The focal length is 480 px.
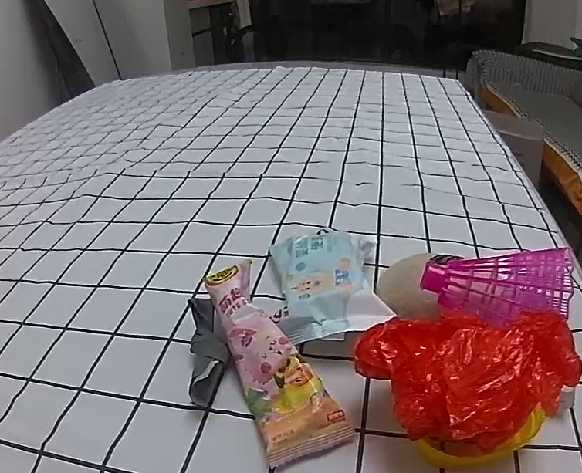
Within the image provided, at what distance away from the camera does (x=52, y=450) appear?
7.86 inches

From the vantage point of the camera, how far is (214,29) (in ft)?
10.306

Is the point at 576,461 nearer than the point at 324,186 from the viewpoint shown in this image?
Yes

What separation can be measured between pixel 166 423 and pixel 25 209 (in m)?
0.358

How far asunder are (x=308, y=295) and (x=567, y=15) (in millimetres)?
4055

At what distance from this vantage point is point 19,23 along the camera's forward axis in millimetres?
1799

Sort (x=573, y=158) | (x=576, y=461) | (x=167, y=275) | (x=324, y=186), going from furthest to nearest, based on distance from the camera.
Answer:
1. (x=573, y=158)
2. (x=324, y=186)
3. (x=167, y=275)
4. (x=576, y=461)

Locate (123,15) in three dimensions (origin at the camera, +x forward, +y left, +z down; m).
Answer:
(2.182, 0.828, -1.198)

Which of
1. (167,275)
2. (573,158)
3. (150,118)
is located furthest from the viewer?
(573,158)

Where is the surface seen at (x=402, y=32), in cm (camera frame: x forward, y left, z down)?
(344.5, -86.5, -165.8)

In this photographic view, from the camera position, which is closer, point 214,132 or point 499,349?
point 499,349

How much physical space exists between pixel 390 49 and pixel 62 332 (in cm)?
375.8

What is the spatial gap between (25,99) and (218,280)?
2124 mm

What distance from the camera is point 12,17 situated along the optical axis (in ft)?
5.726

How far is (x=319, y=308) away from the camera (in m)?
0.248

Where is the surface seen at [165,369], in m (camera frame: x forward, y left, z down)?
(0.250, 0.070, 0.072)

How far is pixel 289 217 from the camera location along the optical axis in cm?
39.5

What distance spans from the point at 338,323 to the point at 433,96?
68.2cm

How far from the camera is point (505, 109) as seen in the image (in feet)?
7.142

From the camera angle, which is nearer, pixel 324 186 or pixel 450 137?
pixel 324 186

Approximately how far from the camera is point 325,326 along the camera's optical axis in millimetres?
243

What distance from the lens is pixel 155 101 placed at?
2.725 ft

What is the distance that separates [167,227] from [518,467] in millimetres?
319
